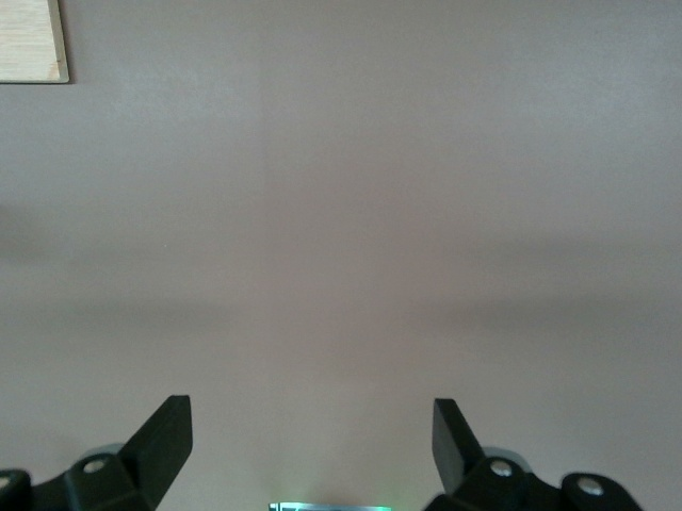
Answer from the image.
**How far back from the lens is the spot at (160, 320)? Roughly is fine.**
The distance between the lens and the spot at (160, 320) is 57cm.

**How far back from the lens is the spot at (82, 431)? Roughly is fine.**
The distance between the lens and the spot at (82, 431) is 63cm.

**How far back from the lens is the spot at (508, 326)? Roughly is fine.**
The distance between the lens and the spot at (508, 326) is 55cm.

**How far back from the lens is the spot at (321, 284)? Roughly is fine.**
The distance between the lens and the spot at (321, 284) is 55cm.

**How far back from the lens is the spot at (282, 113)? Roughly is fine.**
The distance between the lens and the spot at (282, 113) is 50cm.

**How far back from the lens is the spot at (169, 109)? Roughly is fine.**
The distance between the lens and the spot at (169, 109) is 50cm.

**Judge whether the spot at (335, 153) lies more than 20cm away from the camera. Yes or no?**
Yes

